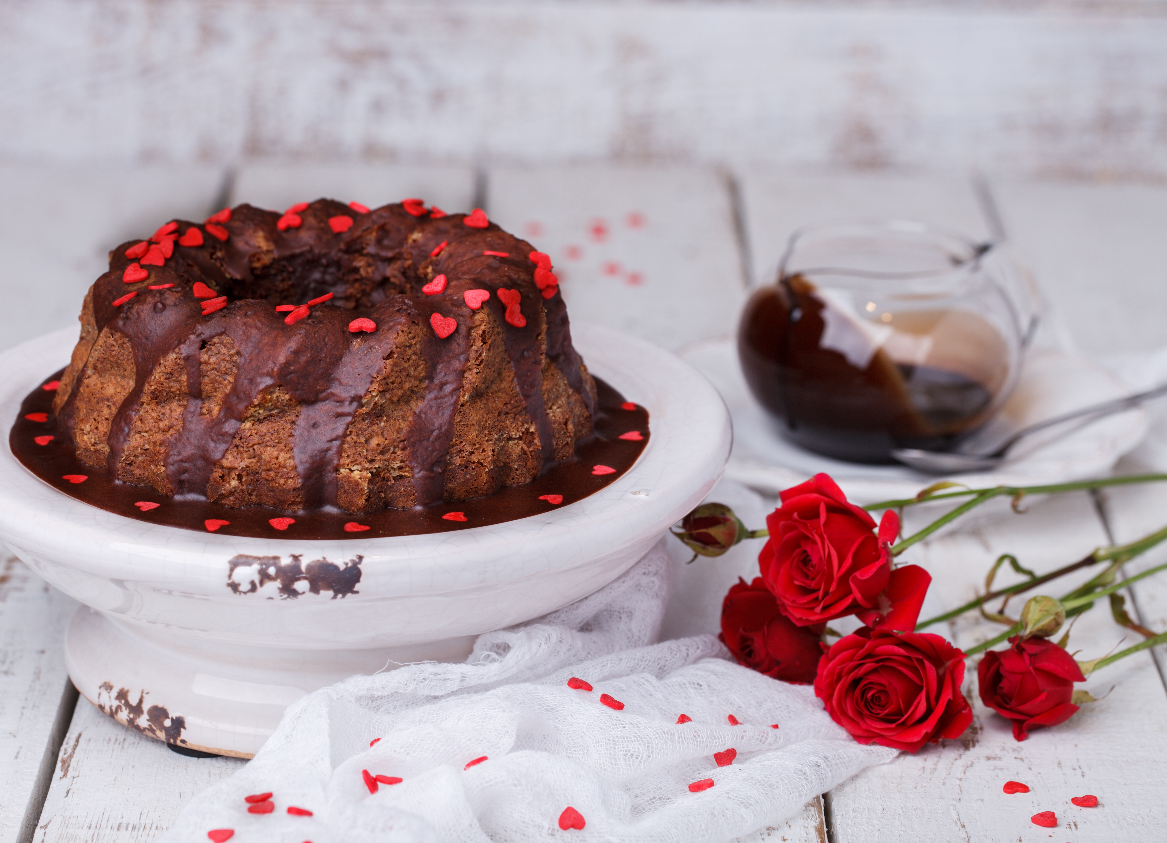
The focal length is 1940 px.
Jaw opening for the red rose at (894, 688)? Roughly is fine. Tell me briefly.
The red rose at (894, 688): about 2in.

The chocolate bundt cake at (328, 358) length? Roughly is fine. Tell me briefly.
Probably 7in.

Estimate the actual length of the white plate at (1019, 411). Roughly is fine. Tell me briefly.
close to 8in

need distance the chocolate bundt cake at (328, 358) to the white gauze cloth at (547, 738)
Roughly is fine. Tell me briefly.
approx 6in

Which of these two is further from the camera: the chocolate bundt cake at (328, 358), the white plate at (1019, 411)? Tell me briefly.
The white plate is the farther one.

